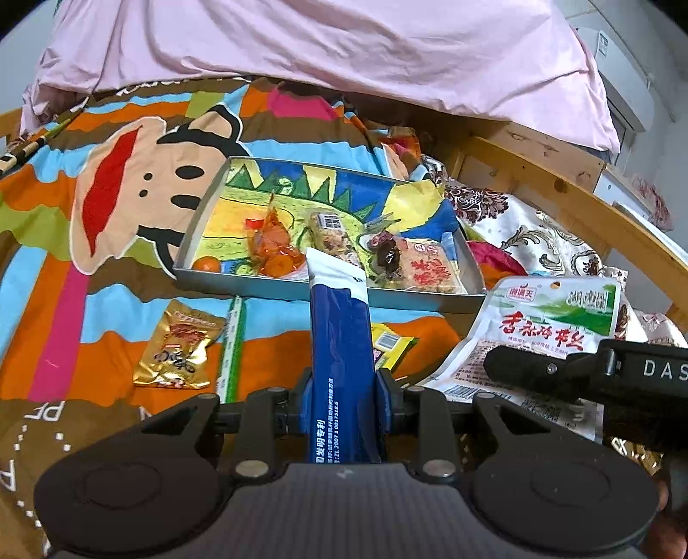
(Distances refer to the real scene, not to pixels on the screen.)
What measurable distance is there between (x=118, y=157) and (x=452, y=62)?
2.175ft

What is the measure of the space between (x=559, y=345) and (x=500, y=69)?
68.8 centimetres

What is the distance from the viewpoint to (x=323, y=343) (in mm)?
148

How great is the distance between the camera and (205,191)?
409 millimetres

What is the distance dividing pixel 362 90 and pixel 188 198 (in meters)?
0.426

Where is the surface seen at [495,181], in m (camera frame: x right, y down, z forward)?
(0.326, -0.256, 0.609)

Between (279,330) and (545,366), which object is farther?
(279,330)

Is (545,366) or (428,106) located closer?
(545,366)

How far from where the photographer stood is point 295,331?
0.956 feet

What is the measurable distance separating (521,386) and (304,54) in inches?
26.84

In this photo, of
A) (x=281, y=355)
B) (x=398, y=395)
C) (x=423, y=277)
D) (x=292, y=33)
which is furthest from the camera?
(x=292, y=33)

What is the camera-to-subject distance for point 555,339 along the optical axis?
0.157 meters

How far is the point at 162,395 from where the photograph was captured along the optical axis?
0.205 metres

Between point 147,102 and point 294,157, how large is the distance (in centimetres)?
32.6

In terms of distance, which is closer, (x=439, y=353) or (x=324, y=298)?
(x=324, y=298)

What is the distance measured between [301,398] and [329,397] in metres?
0.021

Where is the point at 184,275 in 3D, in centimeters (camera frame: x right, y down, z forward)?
(-16.7, -2.4, 29.8)

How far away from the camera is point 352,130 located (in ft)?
1.775

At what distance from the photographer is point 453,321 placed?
34.5cm

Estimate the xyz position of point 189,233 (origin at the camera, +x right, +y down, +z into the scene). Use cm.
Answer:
(-18.1, -7.5, 33.0)

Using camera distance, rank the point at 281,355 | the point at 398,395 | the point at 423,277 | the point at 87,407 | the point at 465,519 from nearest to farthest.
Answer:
the point at 465,519 → the point at 398,395 → the point at 87,407 → the point at 281,355 → the point at 423,277

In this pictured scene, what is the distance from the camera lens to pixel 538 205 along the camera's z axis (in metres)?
0.496

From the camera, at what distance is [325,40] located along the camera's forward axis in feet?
1.636
